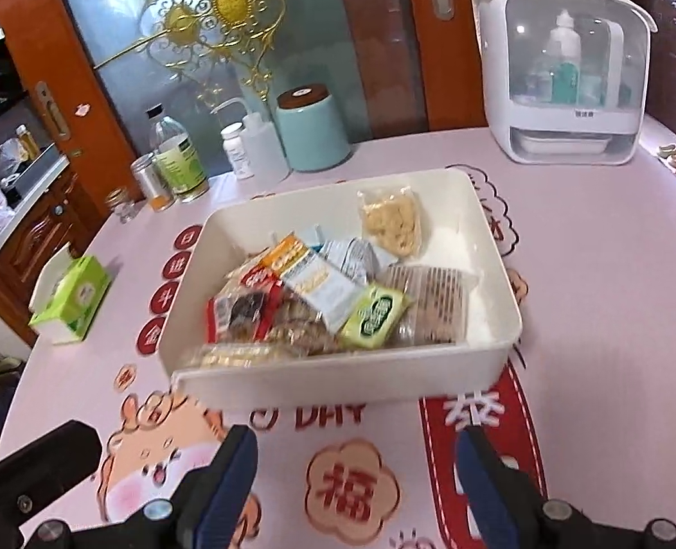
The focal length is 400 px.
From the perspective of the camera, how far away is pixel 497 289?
32.4 centimetres

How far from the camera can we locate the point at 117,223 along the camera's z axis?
748 mm

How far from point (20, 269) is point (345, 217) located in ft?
4.559

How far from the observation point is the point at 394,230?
1.430ft

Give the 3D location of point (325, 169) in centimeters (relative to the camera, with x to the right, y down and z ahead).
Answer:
(-2.2, -18.3, 66.4)

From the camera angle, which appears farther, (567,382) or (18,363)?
(18,363)

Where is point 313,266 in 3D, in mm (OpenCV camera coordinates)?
(-24, -8, 387)

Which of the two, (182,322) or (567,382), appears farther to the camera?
(182,322)

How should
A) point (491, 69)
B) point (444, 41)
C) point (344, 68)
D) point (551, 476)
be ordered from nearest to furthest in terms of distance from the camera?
point (551, 476)
point (491, 69)
point (444, 41)
point (344, 68)

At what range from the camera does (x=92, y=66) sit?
0.582 m

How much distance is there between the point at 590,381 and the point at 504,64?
0.423m

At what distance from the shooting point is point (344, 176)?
632 millimetres

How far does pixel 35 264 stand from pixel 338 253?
145.8 cm

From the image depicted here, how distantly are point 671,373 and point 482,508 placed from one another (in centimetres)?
35.7

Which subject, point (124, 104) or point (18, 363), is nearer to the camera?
point (124, 104)

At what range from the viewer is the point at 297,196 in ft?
1.511

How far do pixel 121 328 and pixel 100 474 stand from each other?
220mm

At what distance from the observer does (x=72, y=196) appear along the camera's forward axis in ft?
4.878

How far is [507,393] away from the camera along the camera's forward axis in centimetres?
31.6

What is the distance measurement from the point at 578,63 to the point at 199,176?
0.670 metres

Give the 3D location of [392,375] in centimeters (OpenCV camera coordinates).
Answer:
(4.2, 7.8, 29.4)

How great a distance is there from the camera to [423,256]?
1.502ft

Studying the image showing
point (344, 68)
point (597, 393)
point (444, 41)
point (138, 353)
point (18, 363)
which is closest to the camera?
point (597, 393)
